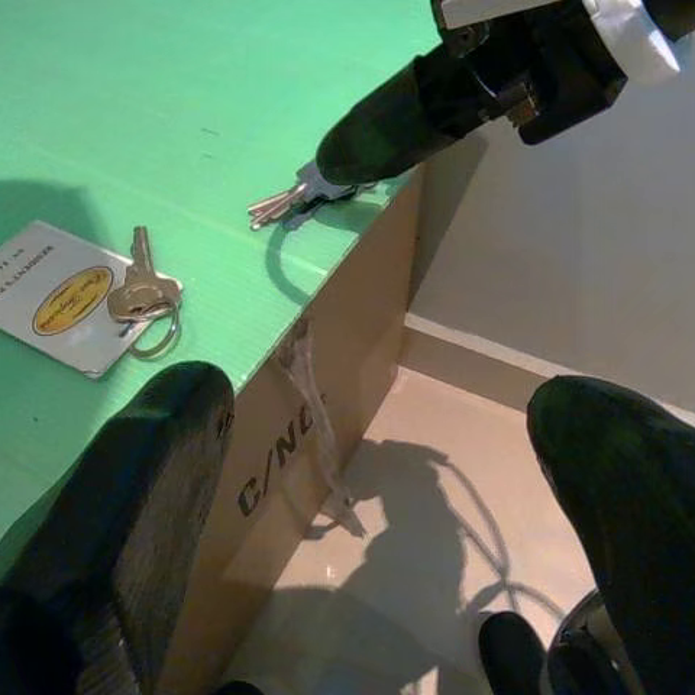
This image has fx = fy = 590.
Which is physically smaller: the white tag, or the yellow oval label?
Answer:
the yellow oval label
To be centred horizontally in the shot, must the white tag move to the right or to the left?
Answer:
right
